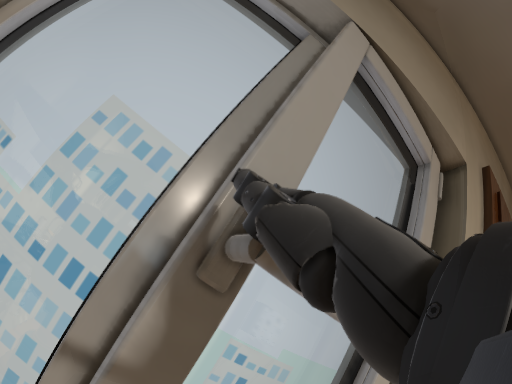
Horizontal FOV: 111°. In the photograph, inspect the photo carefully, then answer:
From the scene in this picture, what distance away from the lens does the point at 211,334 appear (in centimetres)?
19.0

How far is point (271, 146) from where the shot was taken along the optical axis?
0.829 ft

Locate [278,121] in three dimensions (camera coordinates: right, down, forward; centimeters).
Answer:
(2.3, -7.2, 26.4)

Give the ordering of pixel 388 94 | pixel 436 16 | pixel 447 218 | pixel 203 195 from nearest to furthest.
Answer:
pixel 203 195 → pixel 388 94 → pixel 447 218 → pixel 436 16

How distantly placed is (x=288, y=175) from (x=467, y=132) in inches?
28.36

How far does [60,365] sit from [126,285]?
0.123 meters

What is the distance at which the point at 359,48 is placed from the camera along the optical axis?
1.347 ft

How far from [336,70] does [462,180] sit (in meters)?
0.451

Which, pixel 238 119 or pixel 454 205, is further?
pixel 454 205

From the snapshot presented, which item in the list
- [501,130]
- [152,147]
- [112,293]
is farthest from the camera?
[152,147]

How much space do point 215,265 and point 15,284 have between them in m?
16.227

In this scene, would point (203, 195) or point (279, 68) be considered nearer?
point (203, 195)

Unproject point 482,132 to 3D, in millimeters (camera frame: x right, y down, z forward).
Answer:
(876, -230, 743)

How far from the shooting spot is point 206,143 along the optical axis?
319 mm

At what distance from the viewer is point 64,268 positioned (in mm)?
10847

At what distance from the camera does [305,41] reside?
0.471 m

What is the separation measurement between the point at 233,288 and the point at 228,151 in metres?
0.179

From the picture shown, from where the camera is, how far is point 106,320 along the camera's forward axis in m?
0.217

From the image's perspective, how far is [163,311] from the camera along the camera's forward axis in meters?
0.173

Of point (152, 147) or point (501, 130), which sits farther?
point (152, 147)

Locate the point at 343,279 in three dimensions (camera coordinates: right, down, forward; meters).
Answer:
(0.025, 0.025, 0.071)

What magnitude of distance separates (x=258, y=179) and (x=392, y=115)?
1.557ft

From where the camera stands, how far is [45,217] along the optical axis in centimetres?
1096.2
